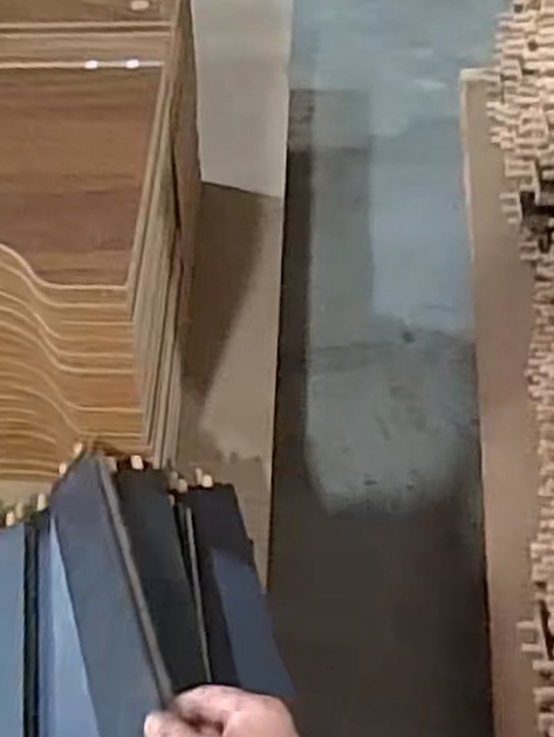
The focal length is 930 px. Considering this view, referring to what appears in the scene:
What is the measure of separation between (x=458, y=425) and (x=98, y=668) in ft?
1.98

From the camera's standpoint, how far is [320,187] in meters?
1.28

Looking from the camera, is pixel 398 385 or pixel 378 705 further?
pixel 398 385

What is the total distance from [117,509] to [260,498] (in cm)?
21.8

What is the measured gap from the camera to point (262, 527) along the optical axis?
80.4 centimetres

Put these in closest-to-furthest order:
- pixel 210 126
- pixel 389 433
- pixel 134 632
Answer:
pixel 134 632, pixel 389 433, pixel 210 126

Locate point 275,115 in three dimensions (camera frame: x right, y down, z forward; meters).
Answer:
(-0.004, -0.313, 1.183)

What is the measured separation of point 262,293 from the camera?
982 mm

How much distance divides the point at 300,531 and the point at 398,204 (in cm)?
61.8

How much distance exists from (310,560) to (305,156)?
71.2 centimetres

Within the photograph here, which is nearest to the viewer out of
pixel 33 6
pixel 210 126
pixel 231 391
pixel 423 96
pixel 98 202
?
pixel 98 202

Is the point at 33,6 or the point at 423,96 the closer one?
the point at 33,6

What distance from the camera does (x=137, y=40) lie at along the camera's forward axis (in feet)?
2.41

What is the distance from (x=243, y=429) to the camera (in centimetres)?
85.8

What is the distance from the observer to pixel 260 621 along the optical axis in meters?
0.66

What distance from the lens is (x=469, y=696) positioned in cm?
85.6

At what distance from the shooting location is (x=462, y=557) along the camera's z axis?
3.138 feet

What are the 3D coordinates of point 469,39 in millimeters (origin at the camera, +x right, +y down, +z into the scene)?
(303, -523, 1564)

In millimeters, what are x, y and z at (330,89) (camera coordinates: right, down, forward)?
(82, -441, 1528)

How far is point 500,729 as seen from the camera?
720 mm

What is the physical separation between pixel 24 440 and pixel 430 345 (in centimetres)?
53.6

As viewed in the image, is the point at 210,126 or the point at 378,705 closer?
the point at 378,705

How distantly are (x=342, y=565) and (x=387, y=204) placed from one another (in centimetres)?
63.0
